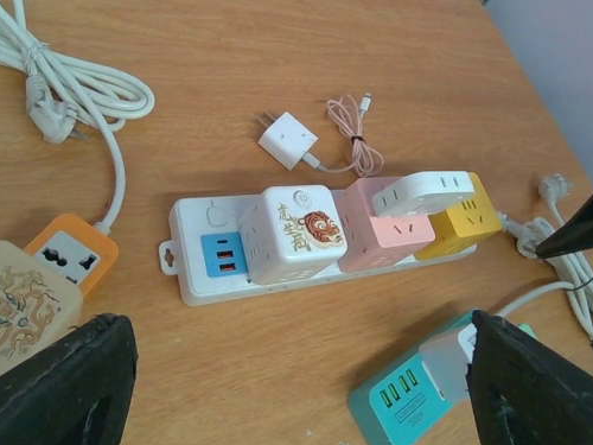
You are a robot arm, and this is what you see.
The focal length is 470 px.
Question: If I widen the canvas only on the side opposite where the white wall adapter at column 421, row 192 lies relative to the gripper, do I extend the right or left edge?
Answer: Left.

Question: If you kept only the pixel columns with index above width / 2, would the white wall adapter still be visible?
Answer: Yes.

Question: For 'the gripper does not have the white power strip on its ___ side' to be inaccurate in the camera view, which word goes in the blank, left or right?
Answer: Left.

